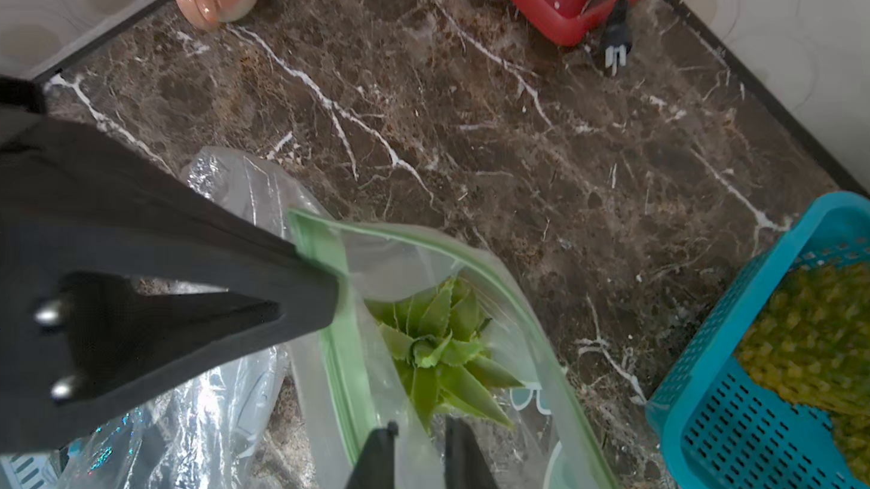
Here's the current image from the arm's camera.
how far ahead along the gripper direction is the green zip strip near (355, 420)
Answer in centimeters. around 2.7 centimeters
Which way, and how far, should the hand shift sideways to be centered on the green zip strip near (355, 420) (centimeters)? 2.1 centimeters left
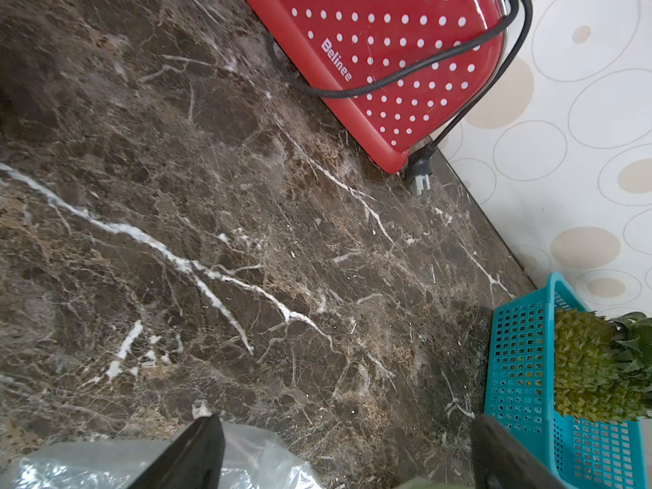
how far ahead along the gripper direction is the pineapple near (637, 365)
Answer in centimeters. around 20.8 centimeters
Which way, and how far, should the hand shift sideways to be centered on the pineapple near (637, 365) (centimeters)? 35.3 centimeters right
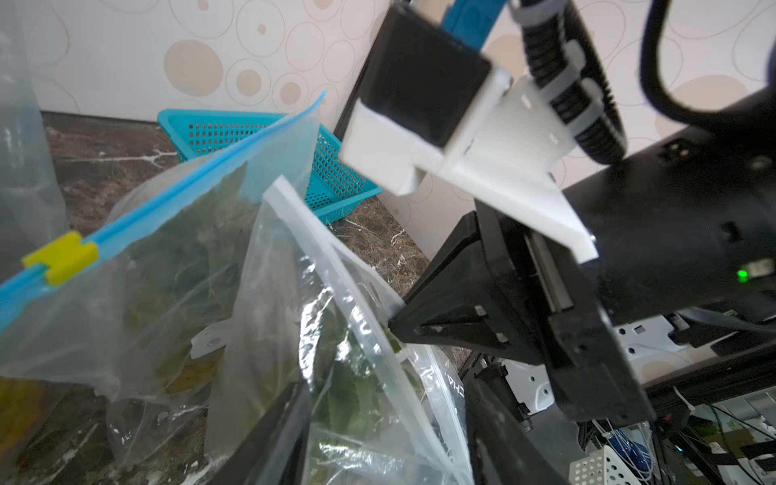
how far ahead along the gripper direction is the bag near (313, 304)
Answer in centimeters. around 5.1 centimeters
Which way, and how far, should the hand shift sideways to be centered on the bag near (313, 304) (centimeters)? 3.7 centimeters left
